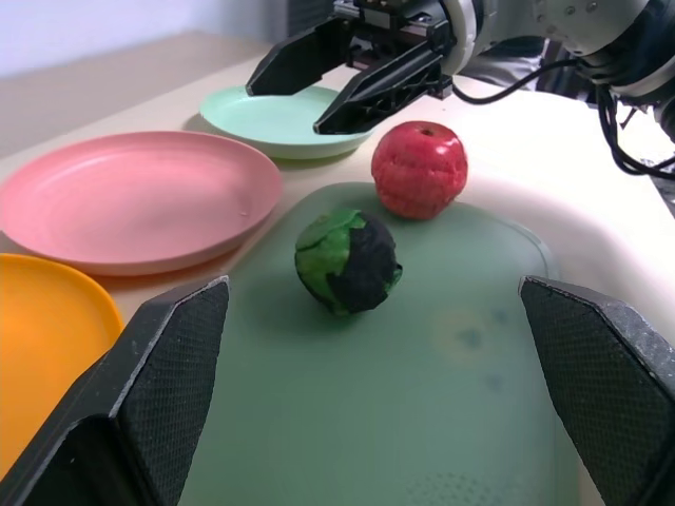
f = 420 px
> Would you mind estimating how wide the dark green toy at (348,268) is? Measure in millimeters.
58 mm
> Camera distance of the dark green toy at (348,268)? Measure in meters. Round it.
0.22 m
